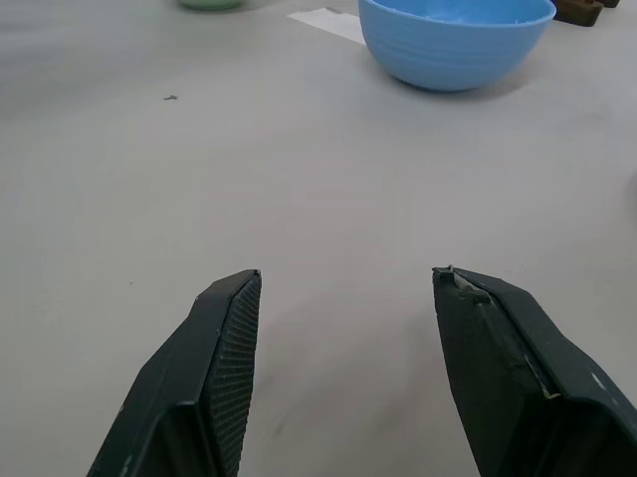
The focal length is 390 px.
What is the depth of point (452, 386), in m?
0.09
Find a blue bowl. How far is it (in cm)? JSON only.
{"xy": [439, 45], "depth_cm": 23.2}
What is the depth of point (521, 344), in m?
0.06
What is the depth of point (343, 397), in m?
0.09
